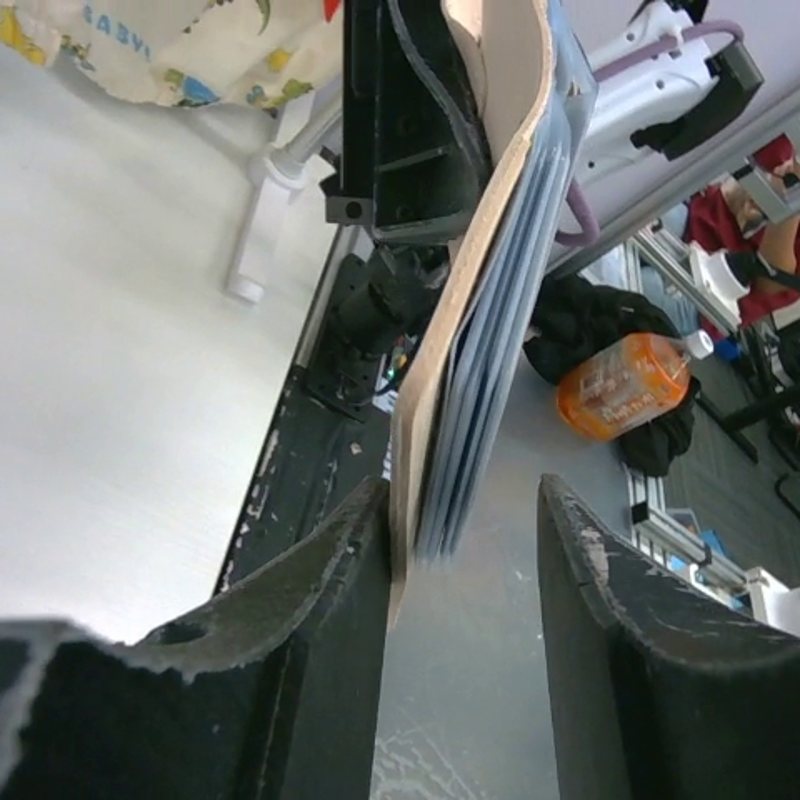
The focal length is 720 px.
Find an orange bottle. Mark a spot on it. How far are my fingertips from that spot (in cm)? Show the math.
Where the fingertips would meet: pixel (463, 492), depth ≈ 14.9 cm
Orange bottle: pixel (625, 387), depth ≈ 88.5 cm
Forward = object depth − fingertip depth = 88.5 − 14.9 = 73.6 cm
Right of the fingertips ≈ 18.9 cm
Down from the fingertips ≈ -3.7 cm
Straight-line distance = √(forward² + right² + down²) = √(73.6² + 18.9² + (-3.7)²) = 76.1 cm
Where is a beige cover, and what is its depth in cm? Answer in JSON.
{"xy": [527, 74], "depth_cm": 16.0}
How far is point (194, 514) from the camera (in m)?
0.521
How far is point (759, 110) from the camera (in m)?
0.848
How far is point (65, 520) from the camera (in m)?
0.456
